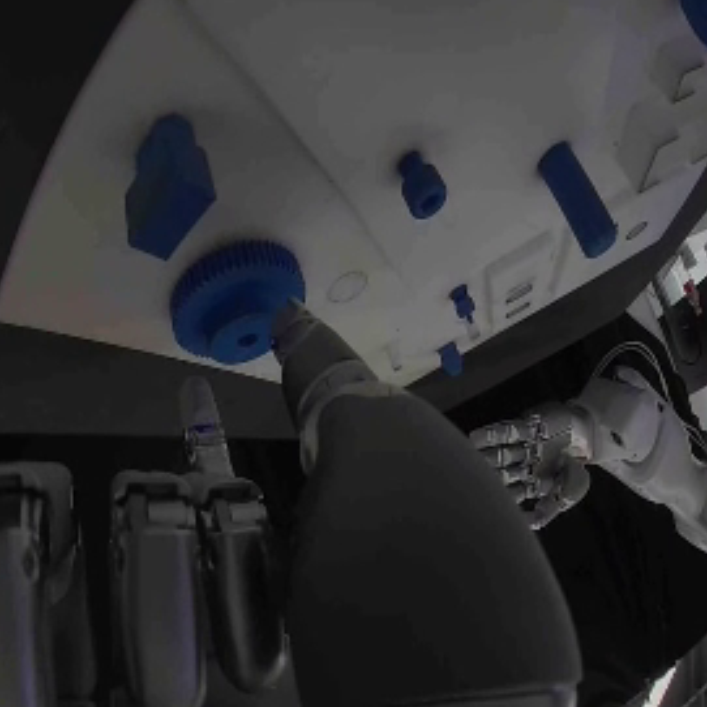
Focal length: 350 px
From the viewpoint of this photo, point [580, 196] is 12.6 centimeters away.
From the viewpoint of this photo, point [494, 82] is 9.7 centimeters away.
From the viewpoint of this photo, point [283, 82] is 7.5 centimeters away.
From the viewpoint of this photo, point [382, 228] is 13.8 centimeters away.
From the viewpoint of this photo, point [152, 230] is 7.5 centimeters away.
